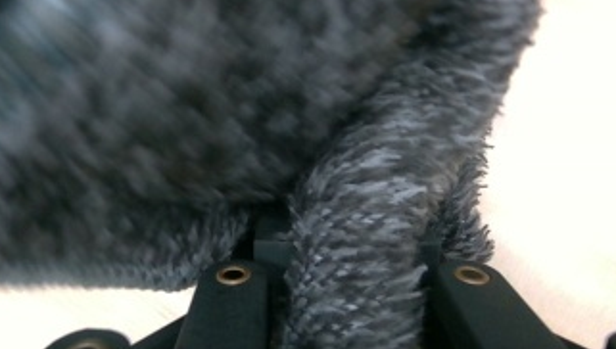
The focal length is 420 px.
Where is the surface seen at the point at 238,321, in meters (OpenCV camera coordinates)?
(-0.010, 0.022, 0.061)

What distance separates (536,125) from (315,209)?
10.2cm

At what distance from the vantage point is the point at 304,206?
78 millimetres

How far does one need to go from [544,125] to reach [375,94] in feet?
0.309

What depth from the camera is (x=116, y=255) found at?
3.25 inches

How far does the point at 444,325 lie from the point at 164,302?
79mm

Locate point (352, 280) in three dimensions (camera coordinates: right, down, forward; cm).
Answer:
(0.7, 1.8, 7.0)

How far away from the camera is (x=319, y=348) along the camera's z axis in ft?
0.227

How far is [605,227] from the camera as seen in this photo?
0.435 feet

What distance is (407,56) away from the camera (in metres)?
0.073

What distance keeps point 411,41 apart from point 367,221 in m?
0.032

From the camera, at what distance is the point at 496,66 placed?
0.238 feet

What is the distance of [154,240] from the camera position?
0.084 metres

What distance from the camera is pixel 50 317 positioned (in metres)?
0.128

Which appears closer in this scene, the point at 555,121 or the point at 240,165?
the point at 240,165

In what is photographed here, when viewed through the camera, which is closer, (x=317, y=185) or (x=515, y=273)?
(x=317, y=185)

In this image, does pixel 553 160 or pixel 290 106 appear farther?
pixel 553 160
